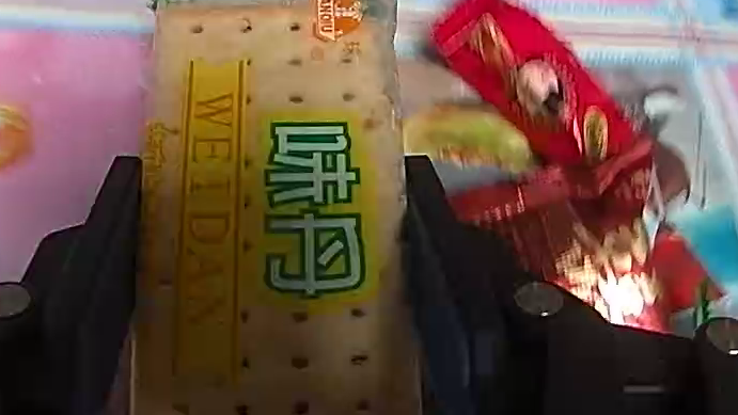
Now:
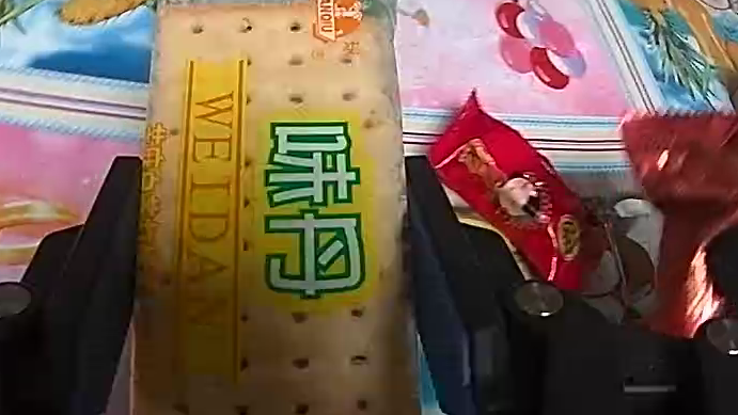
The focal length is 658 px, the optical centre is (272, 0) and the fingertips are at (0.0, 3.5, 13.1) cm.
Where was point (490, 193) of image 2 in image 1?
[506, 86]
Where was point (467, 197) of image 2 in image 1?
[480, 89]
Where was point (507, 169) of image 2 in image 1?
[524, 53]
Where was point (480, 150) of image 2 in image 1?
[492, 30]
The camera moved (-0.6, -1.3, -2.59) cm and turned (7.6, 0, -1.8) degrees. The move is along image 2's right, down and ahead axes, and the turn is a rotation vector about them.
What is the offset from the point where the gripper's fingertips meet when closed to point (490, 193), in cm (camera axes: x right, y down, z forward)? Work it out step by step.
Match in image 1: (506, 86)
Lens distortion: too large to triangulate
Depth ≈ 17.5 cm
Right of the camera ≈ 6.2 cm
Down from the camera ≈ 5.5 cm
From the fingertips = (right, down, depth) − fingertips = (6.2, 5.5, 17.5) − (0.0, 3.5, 13.1) = (6.2, 2.0, 4.4) cm
Would the fingertips close on that exact spot? no
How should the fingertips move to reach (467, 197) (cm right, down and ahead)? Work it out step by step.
Match in image 1: (480, 89)
Lens distortion: too large to triangulate
Depth ≈ 17.3 cm
Right of the camera ≈ 5.5 cm
Down from the camera ≈ 5.5 cm
From the fingertips = (right, down, depth) − fingertips = (5.5, 5.5, 17.3) − (0.0, 3.5, 13.1) = (5.5, 2.0, 4.2) cm
Would the fingertips close on that exact spot? no
